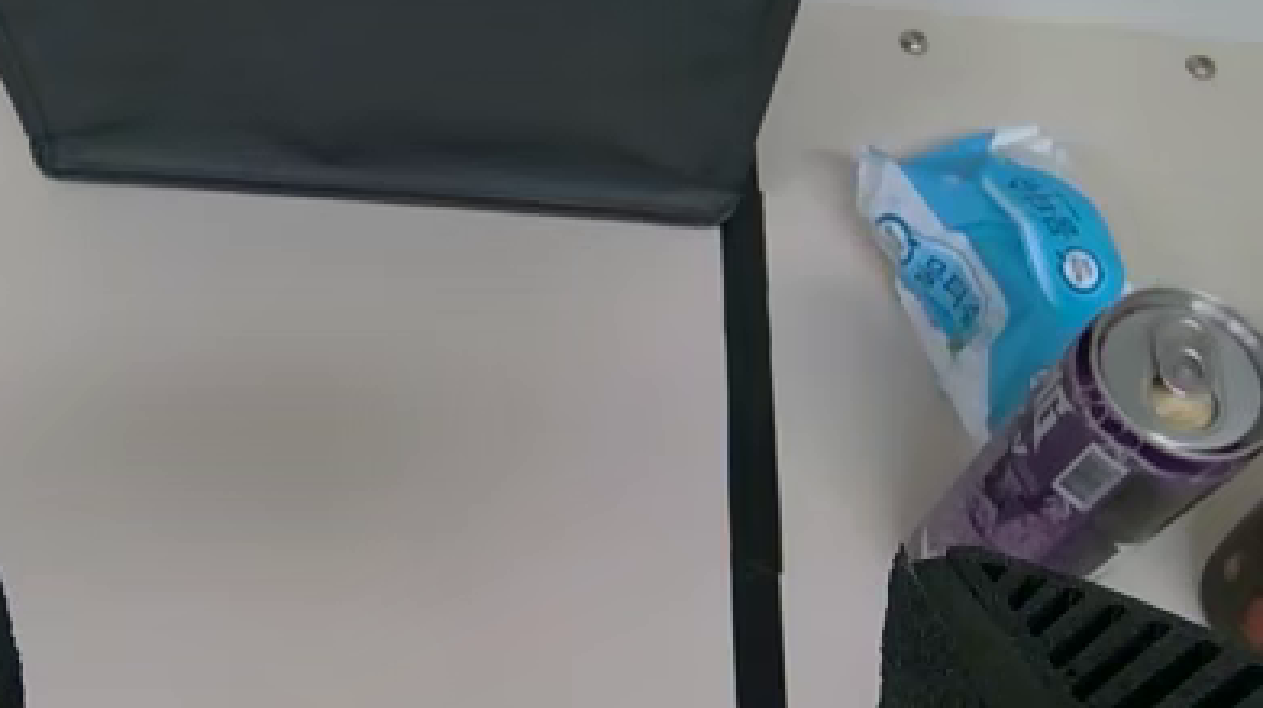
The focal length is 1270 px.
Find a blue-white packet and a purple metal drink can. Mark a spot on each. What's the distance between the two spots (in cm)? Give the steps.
Blue-white packet: pixel (1002, 250), depth ≈ 47.0 cm
Purple metal drink can: pixel (1161, 402), depth ≈ 33.9 cm
Difference across the image ≈ 6.7 cm
Depth difference = 47.0 − 33.9 = 13.1 cm
Straight-line distance = √(difference across the image² + depth difference²) = √(6.7² + 13.1²) = 14.7 cm
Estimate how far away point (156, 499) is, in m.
0.467
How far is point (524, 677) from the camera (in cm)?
44.9
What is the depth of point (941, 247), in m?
0.488
